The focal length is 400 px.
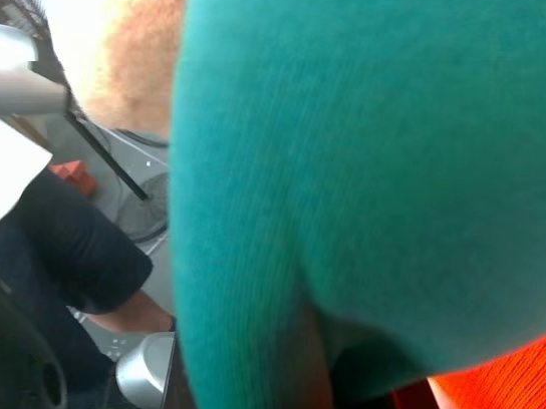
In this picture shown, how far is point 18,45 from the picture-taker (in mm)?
267

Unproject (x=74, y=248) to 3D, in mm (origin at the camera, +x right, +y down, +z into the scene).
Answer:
(-351, 77, 680)

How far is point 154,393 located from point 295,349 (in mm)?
373

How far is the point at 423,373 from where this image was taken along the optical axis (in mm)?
62

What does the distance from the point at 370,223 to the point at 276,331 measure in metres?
0.019

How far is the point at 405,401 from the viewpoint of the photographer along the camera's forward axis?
0.061 meters

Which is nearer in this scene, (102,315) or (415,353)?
(415,353)

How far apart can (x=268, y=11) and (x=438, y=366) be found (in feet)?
0.187

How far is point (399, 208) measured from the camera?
0.170 ft

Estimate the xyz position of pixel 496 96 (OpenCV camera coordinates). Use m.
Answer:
(0.027, -0.013, 0.050)

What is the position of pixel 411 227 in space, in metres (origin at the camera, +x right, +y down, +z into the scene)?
(0.018, 0.003, 0.052)

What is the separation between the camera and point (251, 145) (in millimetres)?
51

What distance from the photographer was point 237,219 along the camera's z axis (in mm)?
51

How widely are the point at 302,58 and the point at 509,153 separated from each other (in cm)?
2.8

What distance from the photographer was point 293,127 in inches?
1.99

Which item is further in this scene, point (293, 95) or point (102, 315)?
point (102, 315)

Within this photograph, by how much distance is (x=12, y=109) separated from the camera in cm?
27.5

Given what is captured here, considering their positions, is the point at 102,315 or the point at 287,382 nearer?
the point at 287,382

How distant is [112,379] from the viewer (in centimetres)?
42.2

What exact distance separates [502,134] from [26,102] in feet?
1.026
